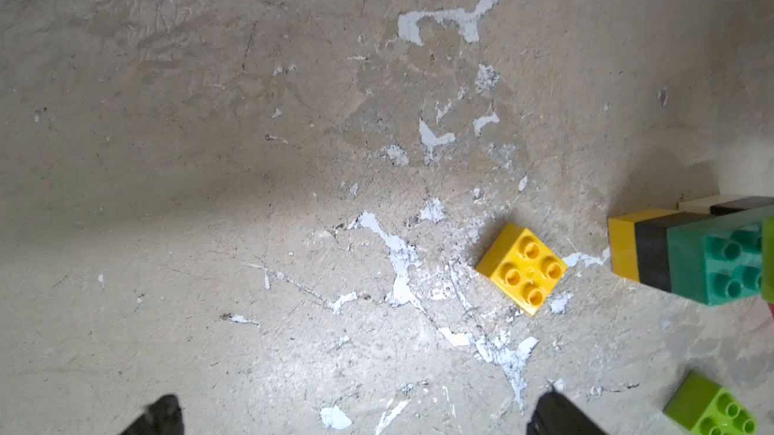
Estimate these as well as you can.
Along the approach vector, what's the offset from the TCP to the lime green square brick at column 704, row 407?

approximately 3.5 inches

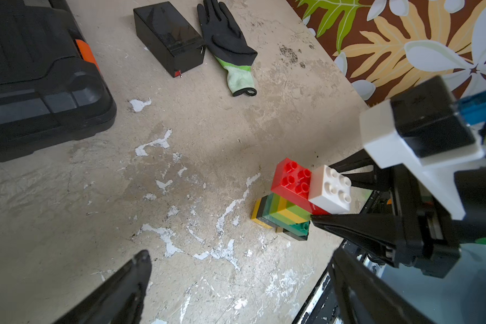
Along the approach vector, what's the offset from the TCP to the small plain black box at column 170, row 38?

approximately 11.1 inches

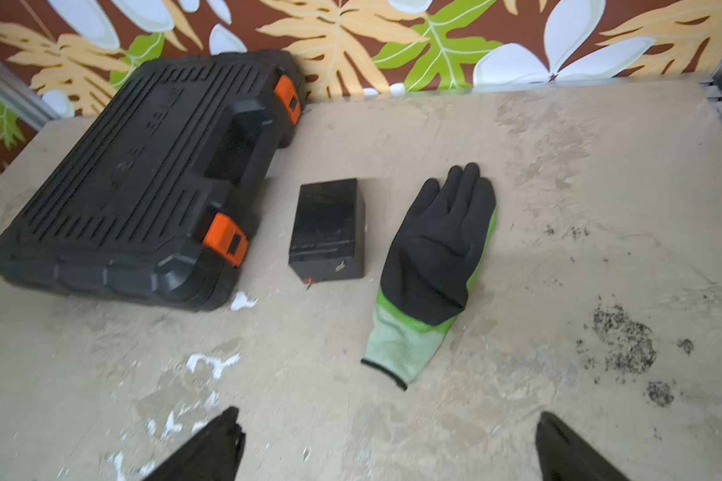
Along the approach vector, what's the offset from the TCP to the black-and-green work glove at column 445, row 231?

approximately 9.5 inches

